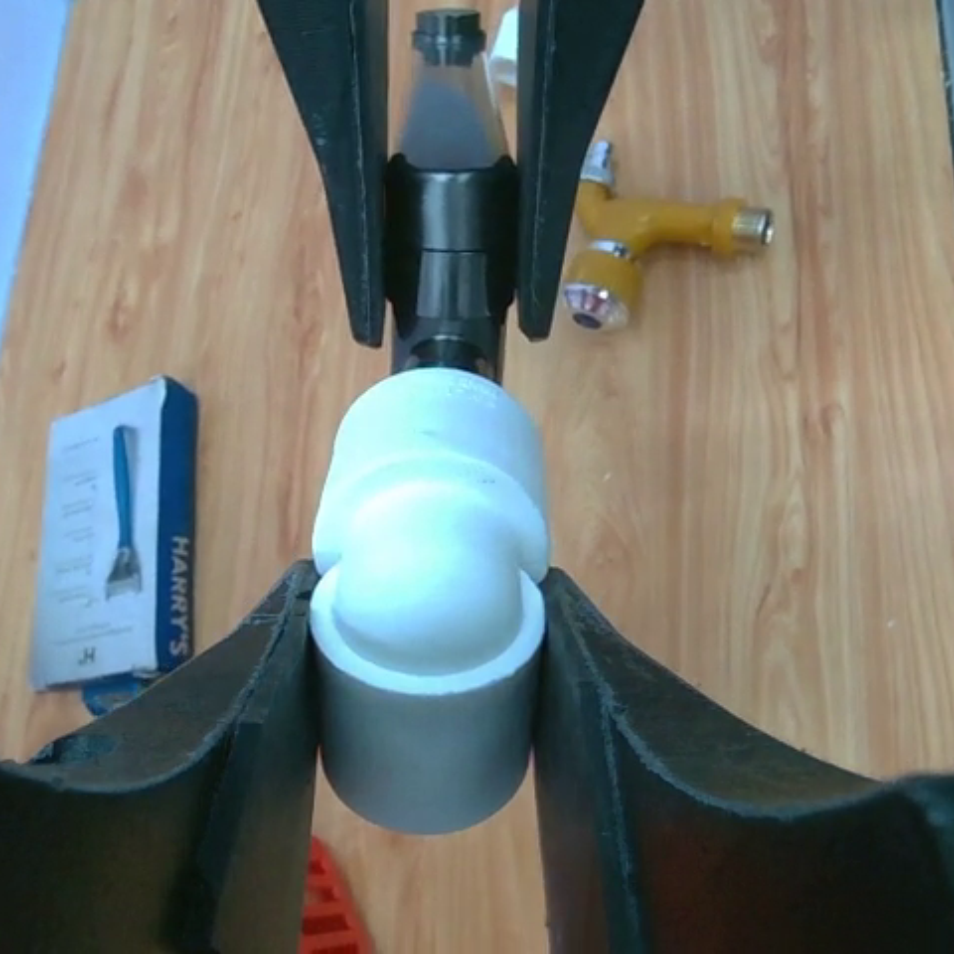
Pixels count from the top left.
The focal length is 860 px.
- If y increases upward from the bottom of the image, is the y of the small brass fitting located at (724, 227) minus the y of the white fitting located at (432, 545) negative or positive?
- Positive
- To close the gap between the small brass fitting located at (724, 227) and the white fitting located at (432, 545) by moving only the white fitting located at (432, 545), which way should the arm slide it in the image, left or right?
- Right
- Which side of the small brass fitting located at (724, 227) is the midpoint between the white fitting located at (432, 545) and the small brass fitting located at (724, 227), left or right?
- Left
